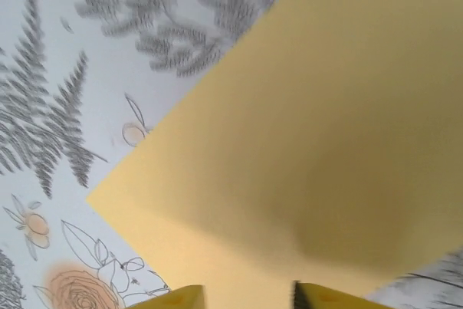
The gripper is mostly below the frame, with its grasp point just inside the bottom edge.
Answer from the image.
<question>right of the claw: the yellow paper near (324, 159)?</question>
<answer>Yes</answer>
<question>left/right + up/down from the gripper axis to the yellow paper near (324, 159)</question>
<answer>24 mm to the right and 38 mm up</answer>
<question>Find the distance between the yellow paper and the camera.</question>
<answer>Approximately 97 mm</answer>
